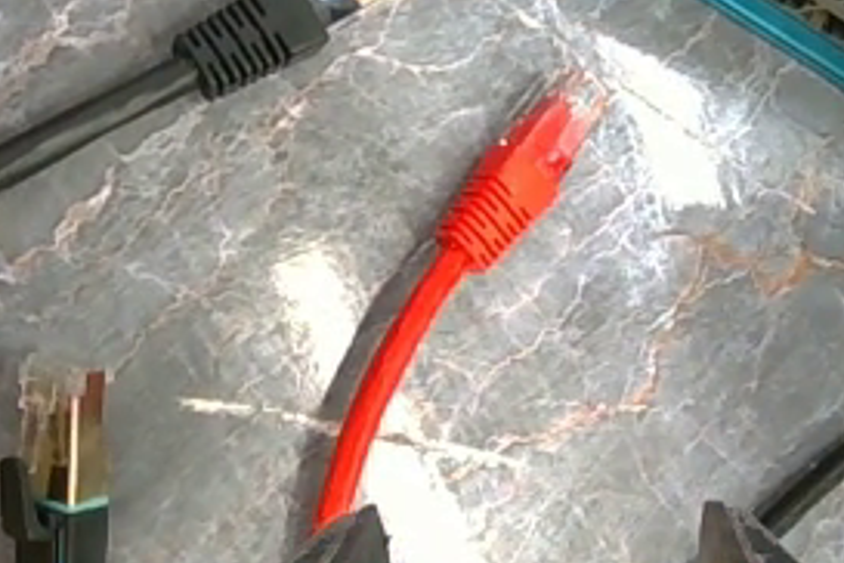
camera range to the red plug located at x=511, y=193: 22 cm
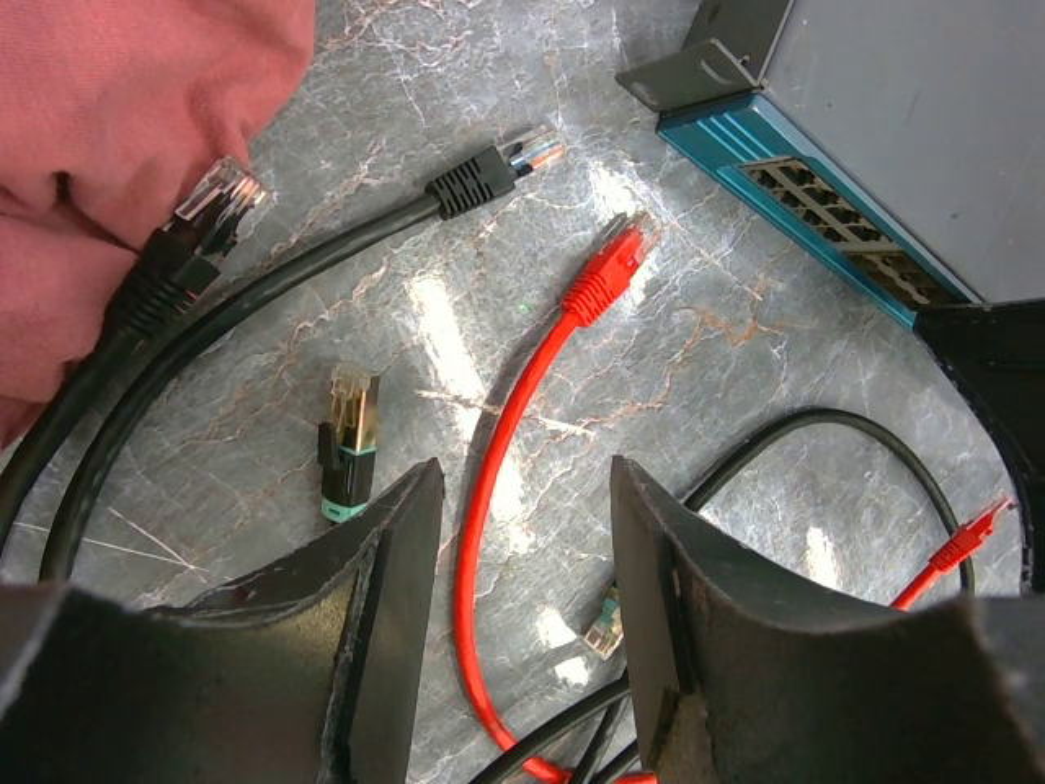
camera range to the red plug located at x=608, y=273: 20 cm
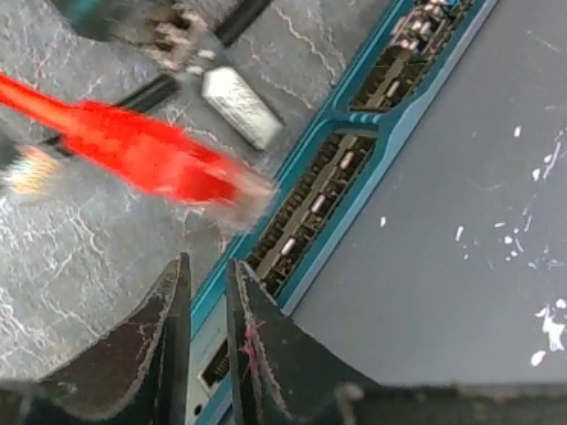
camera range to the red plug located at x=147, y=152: 12 cm
